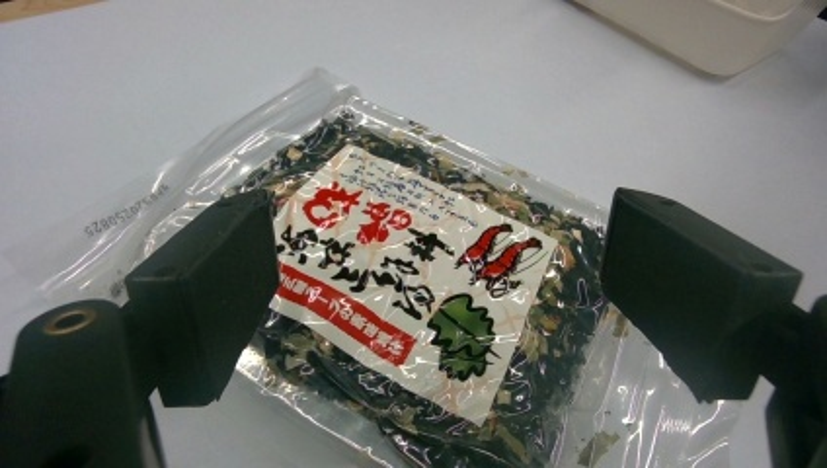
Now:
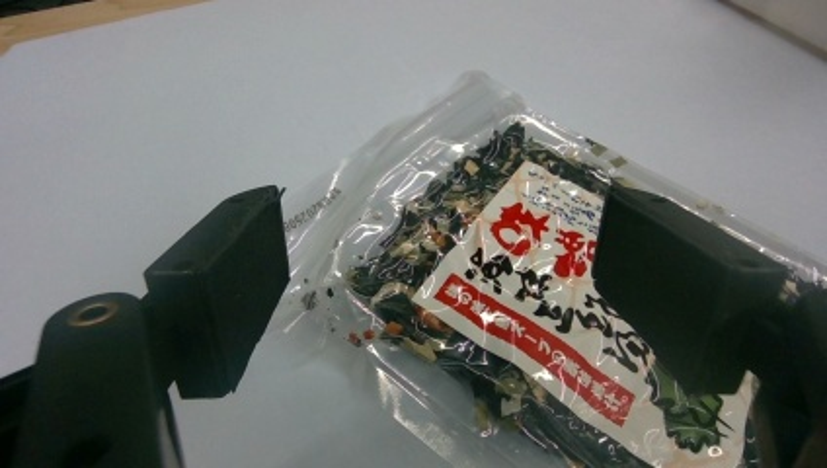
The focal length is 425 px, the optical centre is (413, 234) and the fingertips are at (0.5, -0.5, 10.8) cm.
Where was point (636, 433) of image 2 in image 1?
[412, 371]
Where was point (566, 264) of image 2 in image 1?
[370, 232]
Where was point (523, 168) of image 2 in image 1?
[343, 151]
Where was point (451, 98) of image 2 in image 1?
[286, 94]
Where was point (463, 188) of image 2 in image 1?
[282, 173]
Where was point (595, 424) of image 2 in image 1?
[376, 367]
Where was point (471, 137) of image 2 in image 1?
[299, 127]
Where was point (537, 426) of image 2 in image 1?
[320, 375]
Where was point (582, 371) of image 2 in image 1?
[369, 323]
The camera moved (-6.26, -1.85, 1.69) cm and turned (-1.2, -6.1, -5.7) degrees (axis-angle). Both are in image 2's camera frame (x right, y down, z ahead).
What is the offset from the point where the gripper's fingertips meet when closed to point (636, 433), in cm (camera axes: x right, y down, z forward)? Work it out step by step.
In image 1: (412, 371)
Lens distortion: small
With the camera's turn undone = (412, 371) rotated by (1.2, 6.1, 5.7) degrees = (444, 363)
Disparity in x = 444 - 636 = -192 px
Pixels from centre = 444 - 413 = 31 px
Depth = (focal length * move right - pixels from centre * move ahead) / disparity = (425 * (-6.26) - 31 * 1.69) / (-192) = (-2660.5 - 52.39) / (-192) = -2712.89 / (-192) = 14.1 cm
Right of the camera = (x - centre x) * depth / focal length = (636 - 413) * 14.1 / 425 = 7.4 cm
Down from the camera = (y - centre y) * depth / focal length = (433 - 234) * 14.1 / 425 = 6.6 cm
From the fingertips = (right, down, depth) - fingertips = (7.4, 6.6, 14.1) - (0.5, -0.5, 10.8) = (6.9, 7.1, 3.3) cm
Between the fingers? no
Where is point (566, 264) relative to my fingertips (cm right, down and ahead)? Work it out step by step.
In image 1: (370, 232)
Lens distortion: small
With the camera's turn undone = (370, 232) rotated by (1.2, 6.1, 5.7) degrees = (416, 221)
Disparity in x = 416 - 566 = -150 px
Pixels from centre = 416 - 413 = 3 px
Depth = (focal length * move right - pixels from centre * move ahead) / disparity = (425 * (-6.26) - 3 * 1.69) / (-150) = (-2660.5 - 5.07) / (-150) = -2665.57 / (-150) = 17.8 cm
Right of the camera = (x - centre x) * depth / focal length = (566 - 413) * 17.8 / 425 = 6.4 cm
Down from the camera = (y - centre y) * depth / focal length = (264 - 234) * 17.8 / 425 = 1.3 cm
From the fingertips = (right, down, depth) - fingertips = (6.4, 1.3, 17.8) - (0.5, -0.5, 10.8) = (5.9, 1.8, 7.0) cm
Between the fingers? no
